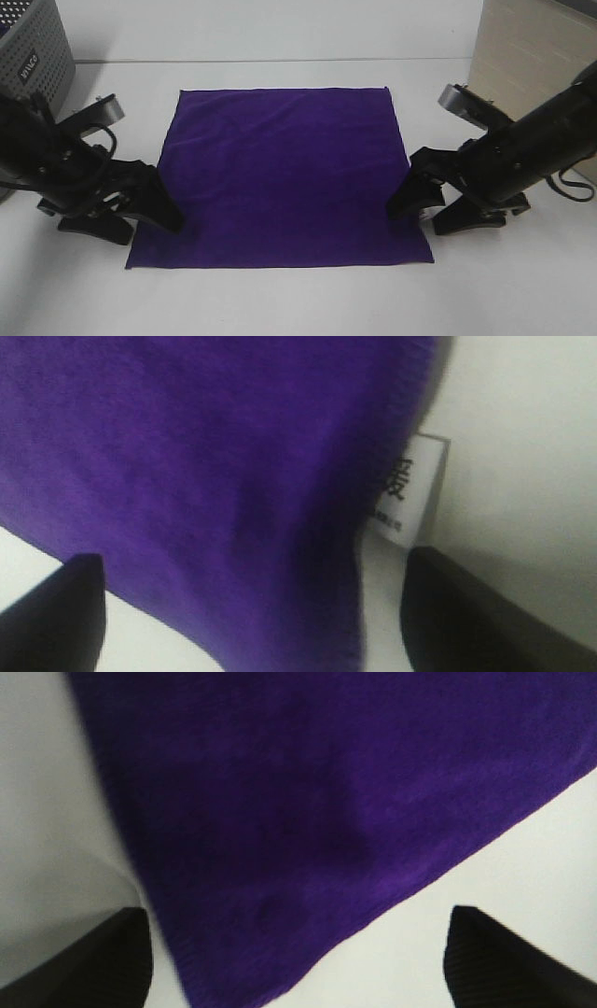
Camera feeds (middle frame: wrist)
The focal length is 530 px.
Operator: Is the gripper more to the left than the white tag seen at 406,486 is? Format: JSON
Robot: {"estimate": true}
